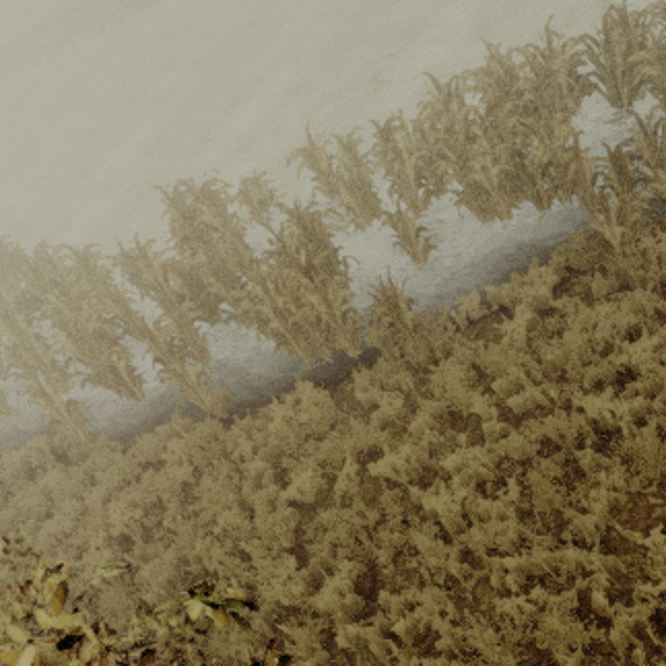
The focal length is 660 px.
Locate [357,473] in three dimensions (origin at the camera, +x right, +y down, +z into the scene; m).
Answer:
(0.23, 1.67, 8.84)

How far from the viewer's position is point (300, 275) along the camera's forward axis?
9345 millimetres

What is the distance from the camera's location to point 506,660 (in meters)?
6.45

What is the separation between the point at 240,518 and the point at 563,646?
11.6ft

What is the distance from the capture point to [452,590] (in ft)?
24.2

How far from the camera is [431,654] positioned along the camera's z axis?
7250mm

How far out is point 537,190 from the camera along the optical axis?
1035cm

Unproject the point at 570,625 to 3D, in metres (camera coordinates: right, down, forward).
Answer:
(2.02, 2.51, 6.90)

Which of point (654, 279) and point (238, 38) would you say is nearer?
point (654, 279)

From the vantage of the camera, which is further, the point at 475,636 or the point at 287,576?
the point at 287,576

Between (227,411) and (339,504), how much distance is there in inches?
108

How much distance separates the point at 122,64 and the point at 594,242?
26.7 meters

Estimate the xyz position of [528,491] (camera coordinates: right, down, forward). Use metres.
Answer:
(1.86, 1.48, 7.37)

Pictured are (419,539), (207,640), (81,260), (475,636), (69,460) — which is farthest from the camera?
(81,260)

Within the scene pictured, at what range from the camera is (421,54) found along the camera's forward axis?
16.9 meters

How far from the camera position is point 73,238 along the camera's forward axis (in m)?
18.2

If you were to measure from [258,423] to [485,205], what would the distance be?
15.7 feet

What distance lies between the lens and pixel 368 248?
39.5 feet

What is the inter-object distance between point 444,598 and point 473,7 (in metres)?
15.6

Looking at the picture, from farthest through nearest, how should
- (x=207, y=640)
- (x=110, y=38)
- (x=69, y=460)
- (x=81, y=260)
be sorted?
(x=110, y=38) > (x=81, y=260) > (x=69, y=460) > (x=207, y=640)

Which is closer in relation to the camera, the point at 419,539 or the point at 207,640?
the point at 419,539

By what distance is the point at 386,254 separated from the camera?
1166 cm
